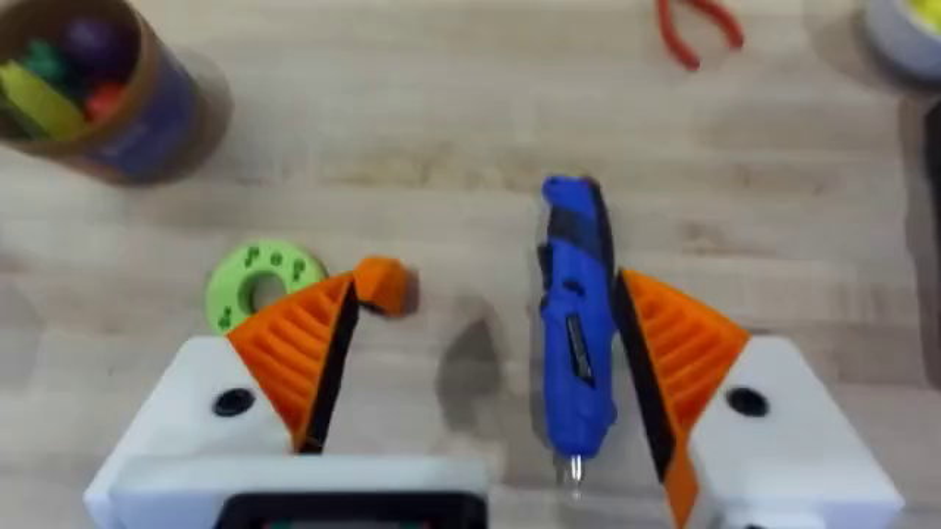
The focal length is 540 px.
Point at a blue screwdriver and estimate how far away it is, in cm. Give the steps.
Position in the image: (577, 250)
Endpoints: (572, 179), (584, 462)
Apparent size = √((584 - 572)² + (462 - 179)²) = 283 px
Actual size ≈ 19.8 cm
Depth = focal length · actual size / apparent size = 540 · 19.8 / 283 = 37.8 cm
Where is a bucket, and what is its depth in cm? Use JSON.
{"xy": [125, 147], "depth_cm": 39.7}
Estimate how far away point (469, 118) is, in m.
0.457
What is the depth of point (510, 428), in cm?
39.1
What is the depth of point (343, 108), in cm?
46.8
